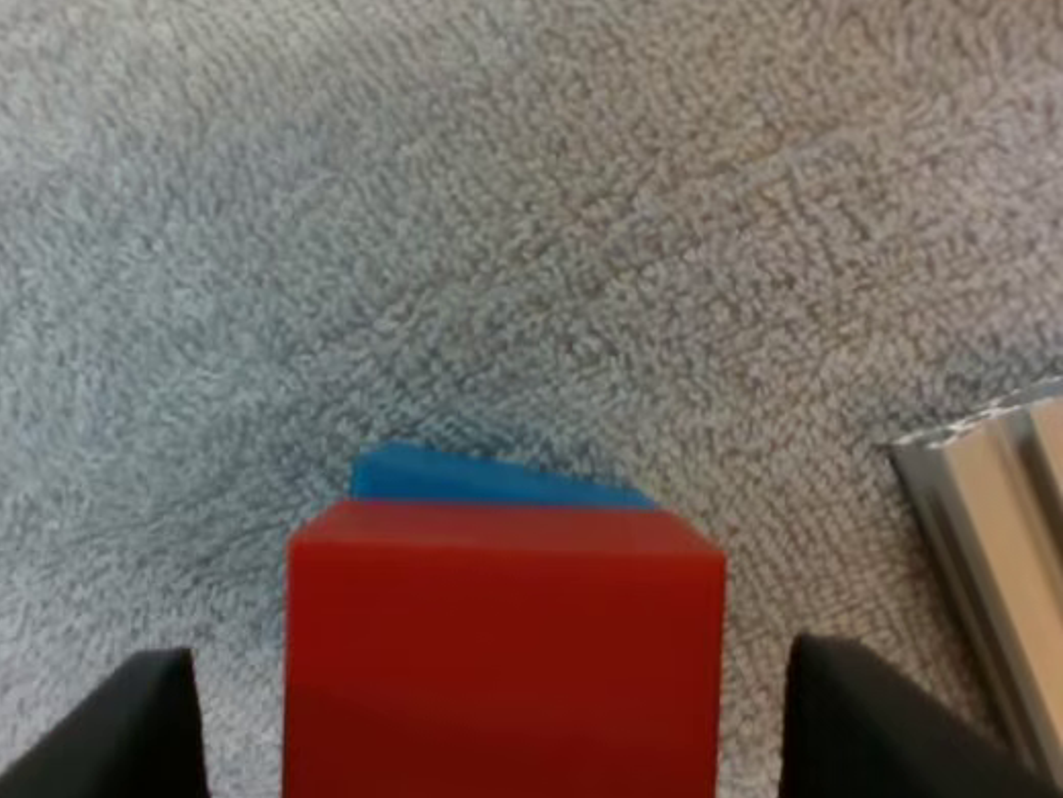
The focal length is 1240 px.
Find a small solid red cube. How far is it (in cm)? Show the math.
Position in the image: (501, 668)
Edges: (287, 721), (716, 734)
Size in pixels = sqrt((716 - 287)^2 + (734 - 721)^2) = 429 px
True size ≈ 3.7 cm
Depth = focal length * true size / size in pixels = 1240 * 3.7 / 429 = 10.7 cm
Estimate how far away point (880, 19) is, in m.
0.181
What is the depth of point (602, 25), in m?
0.183
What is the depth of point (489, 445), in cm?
18.8
